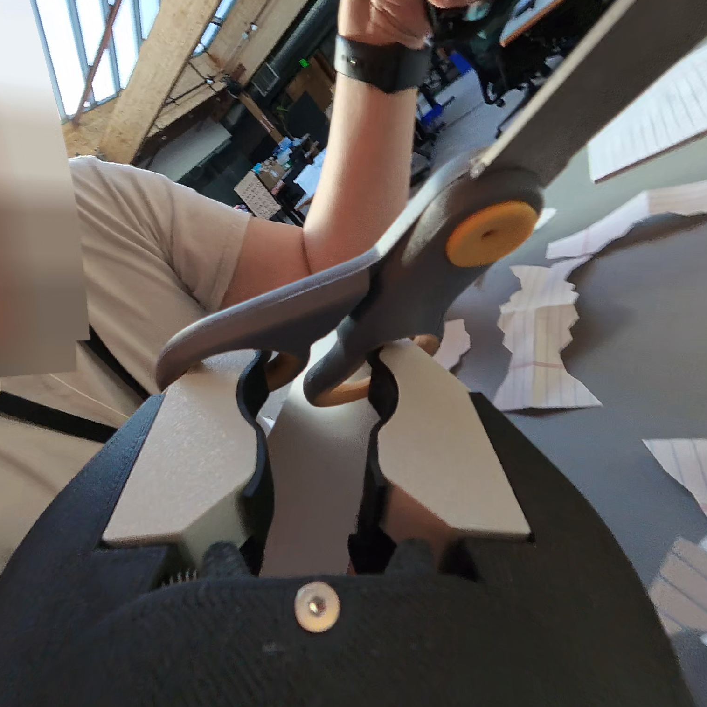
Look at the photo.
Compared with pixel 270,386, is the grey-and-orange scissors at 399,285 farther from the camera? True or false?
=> False
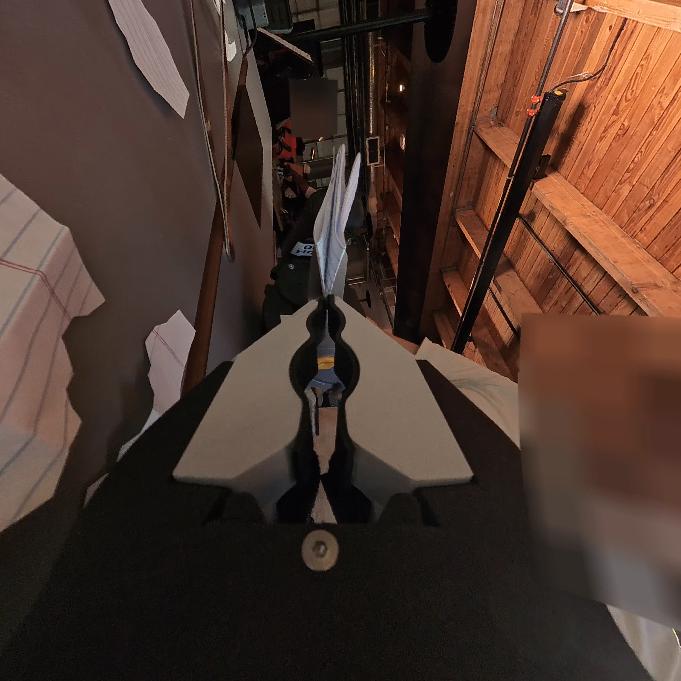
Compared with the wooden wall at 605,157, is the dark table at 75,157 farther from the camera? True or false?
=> False
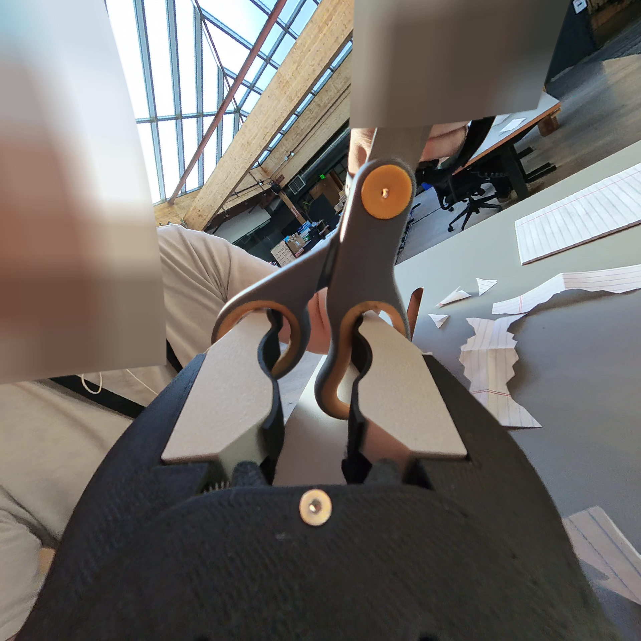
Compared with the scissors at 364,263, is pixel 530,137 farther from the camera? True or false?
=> True
